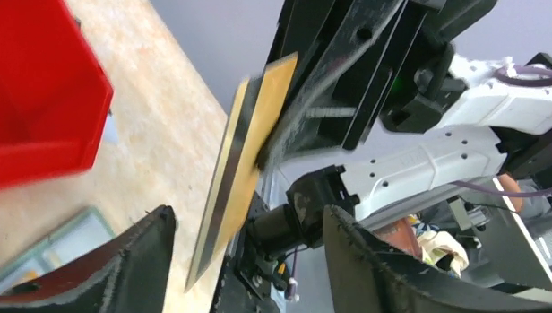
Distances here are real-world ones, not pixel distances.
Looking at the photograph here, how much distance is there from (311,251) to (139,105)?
1.524 ft

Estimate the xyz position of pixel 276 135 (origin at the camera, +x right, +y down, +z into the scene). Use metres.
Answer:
(0.000, -0.008, 0.158)

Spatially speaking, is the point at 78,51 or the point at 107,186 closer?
the point at 78,51

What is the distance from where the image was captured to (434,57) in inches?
11.72

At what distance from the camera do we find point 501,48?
684mm

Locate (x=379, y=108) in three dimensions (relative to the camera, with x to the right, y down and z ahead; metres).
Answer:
(0.058, -0.027, 0.224)

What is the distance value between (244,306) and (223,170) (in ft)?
1.184

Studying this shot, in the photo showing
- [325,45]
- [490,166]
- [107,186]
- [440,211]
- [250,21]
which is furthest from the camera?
[440,211]

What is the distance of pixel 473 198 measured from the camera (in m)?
1.049

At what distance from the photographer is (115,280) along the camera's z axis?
78 millimetres

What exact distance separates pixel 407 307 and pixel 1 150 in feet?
0.717

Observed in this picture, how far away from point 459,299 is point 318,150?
14.9 centimetres

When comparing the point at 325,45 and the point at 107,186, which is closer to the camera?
the point at 325,45

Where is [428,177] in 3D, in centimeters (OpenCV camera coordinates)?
(18.7, 2.6, 49.0)

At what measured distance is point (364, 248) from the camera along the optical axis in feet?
0.329

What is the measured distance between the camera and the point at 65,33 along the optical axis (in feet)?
0.882

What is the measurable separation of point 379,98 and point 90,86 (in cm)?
19.6

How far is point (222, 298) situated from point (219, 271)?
4.0 centimetres

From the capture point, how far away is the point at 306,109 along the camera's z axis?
0.173 meters

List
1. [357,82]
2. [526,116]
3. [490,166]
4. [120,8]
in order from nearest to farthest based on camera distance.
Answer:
[357,82], [526,116], [490,166], [120,8]

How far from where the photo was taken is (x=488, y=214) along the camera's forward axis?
3.471ft

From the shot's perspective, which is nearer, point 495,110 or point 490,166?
point 495,110

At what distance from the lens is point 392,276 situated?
8.2 centimetres
